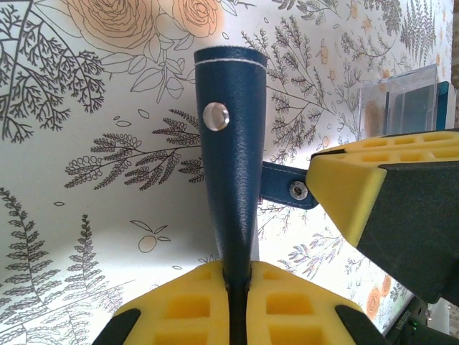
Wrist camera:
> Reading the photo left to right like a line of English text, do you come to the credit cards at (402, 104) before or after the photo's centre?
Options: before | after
after
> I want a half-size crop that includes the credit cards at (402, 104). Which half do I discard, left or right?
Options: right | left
left
